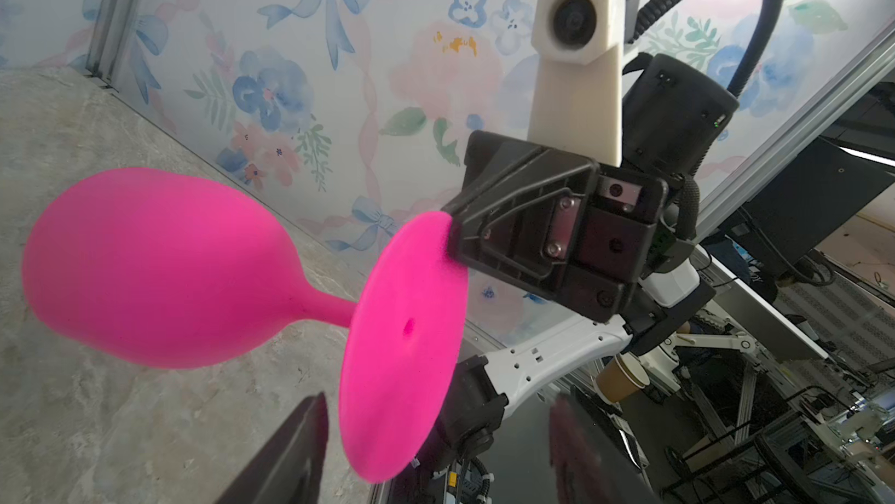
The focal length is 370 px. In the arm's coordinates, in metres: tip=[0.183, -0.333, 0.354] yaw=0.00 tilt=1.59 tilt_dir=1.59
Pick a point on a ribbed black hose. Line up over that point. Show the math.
Ribbed black hose: pixel (663, 4)
Spot straight below the gripper: (385, 470)
Error right in the image: about 0.046 m
Error up in the image: about 0.151 m
Image right, in the arm's axes = (cos(yaw), sin(yaw)) = (cos(0.00), sin(0.00)) = (1.000, 0.000)
Image up, in the arm's axes = (-sin(yaw), cos(yaw)) = (0.000, 1.000)
Move = error right * image right + error up * image up = 0.046 * (1.000, 0.000) + 0.151 * (0.000, 1.000) = (0.046, 0.151) m
New position = tip + move = (0.183, -0.333) + (0.046, 0.151) = (0.229, -0.182) m
Distance to move = sqrt(0.046^2 + 0.151^2) = 0.158 m
Lined up before moving (within 0.02 m)? 0.158 >= 0.02, so no
